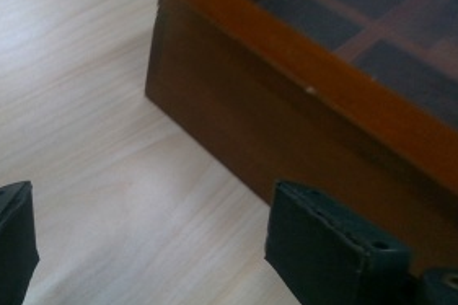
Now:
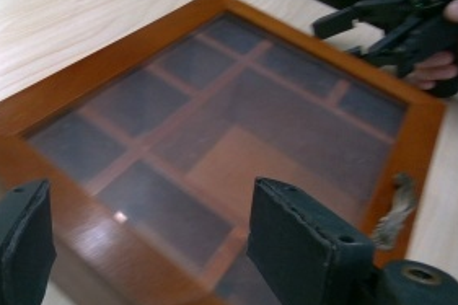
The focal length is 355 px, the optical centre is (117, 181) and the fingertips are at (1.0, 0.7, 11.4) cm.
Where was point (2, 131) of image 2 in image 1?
out of view
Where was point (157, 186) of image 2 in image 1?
[405, 62]
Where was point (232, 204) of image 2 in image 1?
out of view
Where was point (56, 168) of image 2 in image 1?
[297, 34]
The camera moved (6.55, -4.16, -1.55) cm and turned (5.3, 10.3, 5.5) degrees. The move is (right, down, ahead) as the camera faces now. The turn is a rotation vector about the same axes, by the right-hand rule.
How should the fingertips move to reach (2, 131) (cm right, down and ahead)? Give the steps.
In image 1: out of view, so can't triangulate
Depth ~ 17.1 cm
Right of the camera = (x - centre x) * depth / focal length = (2 - 117) * 17.1 / 355 = -5.5 cm
Down from the camera = (y - centre y) * depth / focal length = (131 - 181) * 17.1 / 355 = -2.4 cm
Offset = (right, down, depth) - fingertips = (-5.5, -2.4, 17.1) - (1.0, 0.7, 11.4) = (-6.5, -3.1, 5.7) cm
Between the fingers? no
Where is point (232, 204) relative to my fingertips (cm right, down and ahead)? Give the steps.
In image 1: out of view, so can't triangulate
Depth ~ 17.7 cm
Right of the camera = (x - centre x) * depth / focal length = (232 - 117) * 17.7 / 355 = 5.7 cm
Down from the camera = (y - centre y) * depth / focal length = (204 - 181) * 17.7 / 355 = 1.1 cm
Offset = (right, down, depth) - fingertips = (5.7, 1.1, 17.7) - (1.0, 0.7, 11.4) = (4.7, 0.4, 6.3) cm
Between the fingers? no
